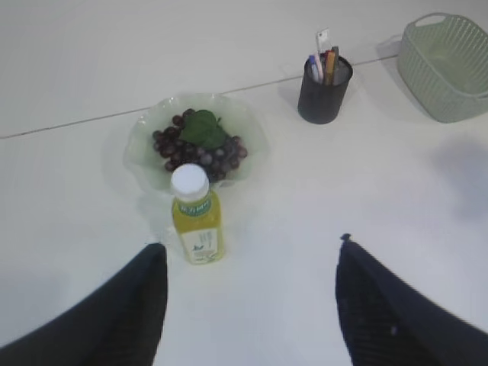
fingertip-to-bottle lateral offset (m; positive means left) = +0.060
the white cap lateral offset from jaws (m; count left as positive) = +0.061
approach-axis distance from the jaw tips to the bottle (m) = 0.296
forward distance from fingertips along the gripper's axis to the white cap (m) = 0.270
